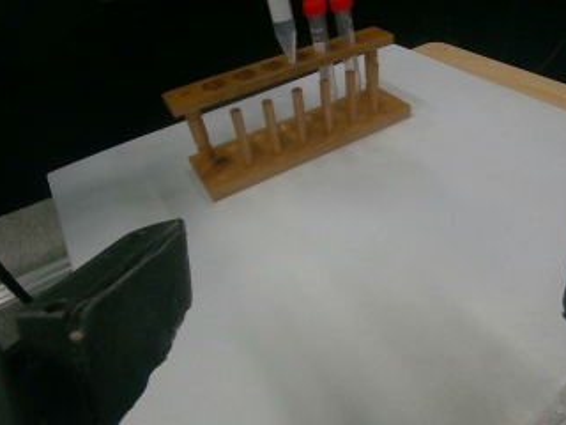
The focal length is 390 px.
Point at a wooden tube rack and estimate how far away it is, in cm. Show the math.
Location: (232, 163)
Opposite edges: (197, 144), (377, 69)
Span in the image = √((377 - 197)² + (144 - 69)²) = 195 px
True span ≈ 20.3 cm
Distance from the camera = focal length × true span / span in the image = 390 × 20.3 / 195 = 40.6 cm
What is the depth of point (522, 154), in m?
0.375
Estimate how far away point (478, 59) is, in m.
0.587
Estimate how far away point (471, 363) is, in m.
0.231
